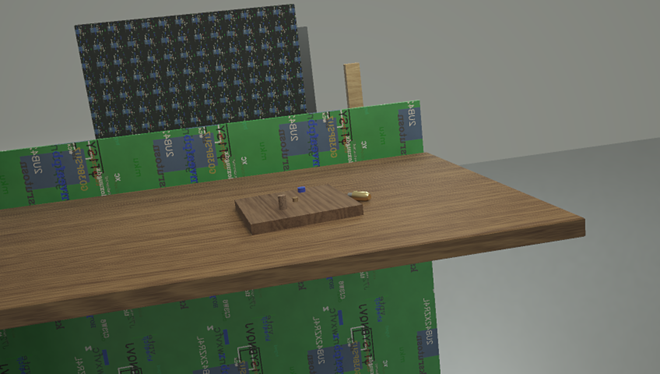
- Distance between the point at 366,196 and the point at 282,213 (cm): 17.9 centimeters
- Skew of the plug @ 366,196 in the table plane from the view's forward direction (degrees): 53°
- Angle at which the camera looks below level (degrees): 12°
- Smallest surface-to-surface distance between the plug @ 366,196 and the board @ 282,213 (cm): 0.9 centimeters
